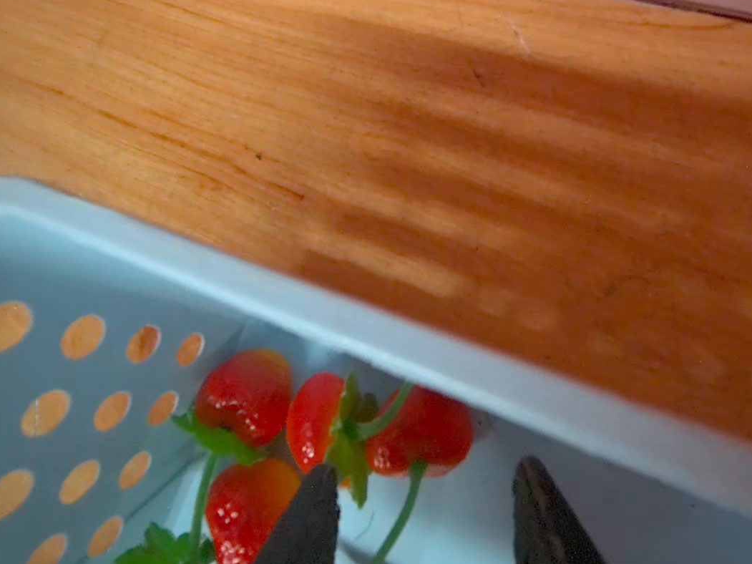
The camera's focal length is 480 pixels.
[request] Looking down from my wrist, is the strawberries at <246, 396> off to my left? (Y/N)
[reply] Y
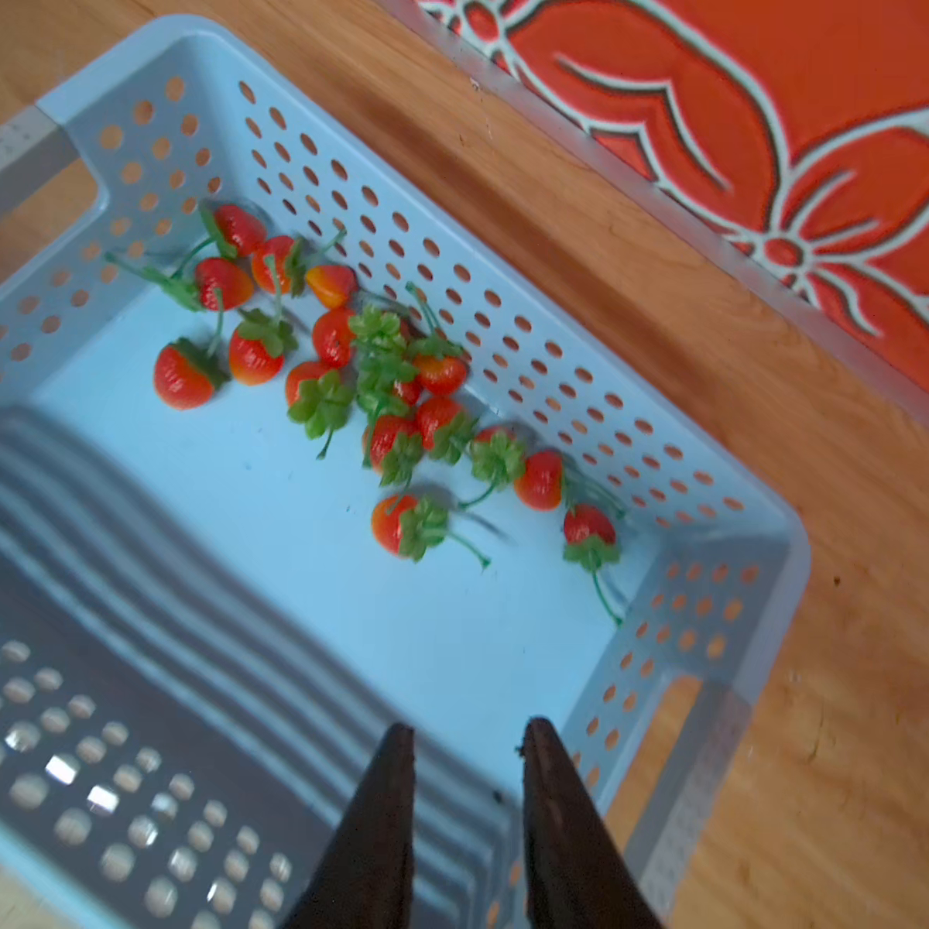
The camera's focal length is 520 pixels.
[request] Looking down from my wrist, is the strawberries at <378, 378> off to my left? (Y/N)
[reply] Y
